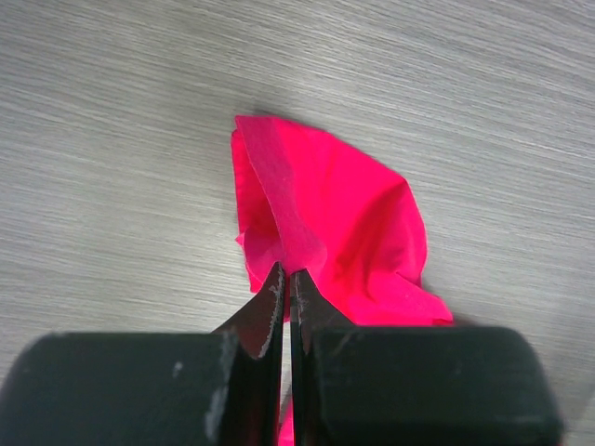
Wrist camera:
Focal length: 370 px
Find the distance between the spot at (497,216) and the camera. Answer in centimetres.
33.3cm or so.
Please report the distance between the lens and the spot at (295,151). Answer in centimetres.
The spot at (295,151) sits about 28.4cm away.
Could you estimate how far the spot at (195,86) is from the camera in centimetres?
It's about 27.0cm away.
Is it the case that the spot at (522,278) is closer to the camera than the spot at (81,242)? Answer yes or no.
No
What's the range from the camera to the spot at (297,54) in centimetres?
27.1cm or so.
How far from the camera would you say the spot at (137,173) is in centimetres?
Estimated at 28.5cm.
